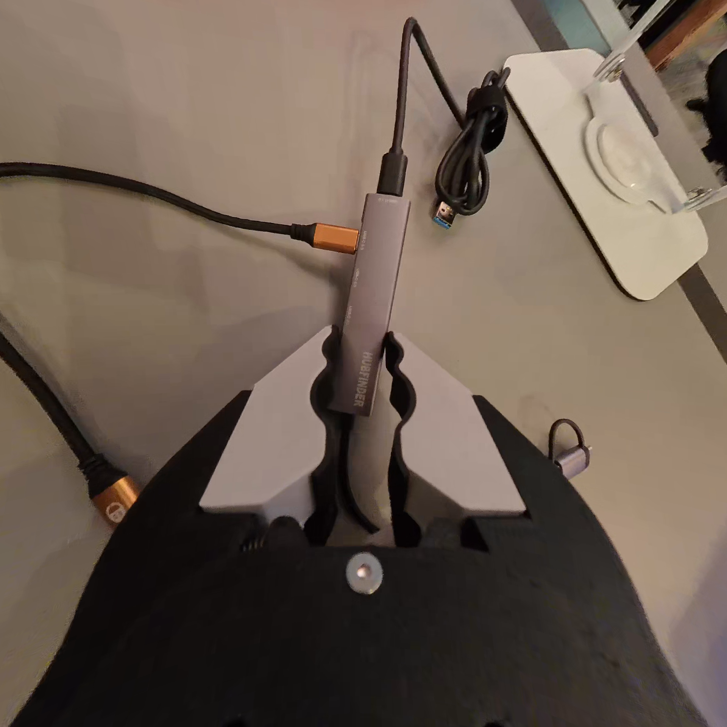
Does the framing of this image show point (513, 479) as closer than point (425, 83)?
Yes

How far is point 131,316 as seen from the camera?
126mm

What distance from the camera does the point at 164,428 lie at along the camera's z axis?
0.122 metres

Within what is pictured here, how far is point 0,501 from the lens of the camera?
102 mm

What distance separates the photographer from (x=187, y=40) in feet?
0.524

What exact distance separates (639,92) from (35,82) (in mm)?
499

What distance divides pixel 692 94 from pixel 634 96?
325.8 cm

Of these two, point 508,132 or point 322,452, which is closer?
point 322,452

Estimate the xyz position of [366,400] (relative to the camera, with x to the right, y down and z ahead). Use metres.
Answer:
(0.001, 0.016, 0.135)

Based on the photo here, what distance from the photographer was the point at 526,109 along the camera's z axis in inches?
9.44

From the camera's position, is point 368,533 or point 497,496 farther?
point 368,533

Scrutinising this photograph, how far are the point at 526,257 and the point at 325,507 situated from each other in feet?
0.673

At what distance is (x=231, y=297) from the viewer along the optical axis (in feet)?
0.464

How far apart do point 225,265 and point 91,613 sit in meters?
0.130

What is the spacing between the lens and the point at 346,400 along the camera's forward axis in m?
0.135

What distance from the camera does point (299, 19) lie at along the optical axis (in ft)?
0.616

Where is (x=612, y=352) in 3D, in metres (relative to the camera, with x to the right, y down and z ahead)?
(0.182, -0.008, 0.223)
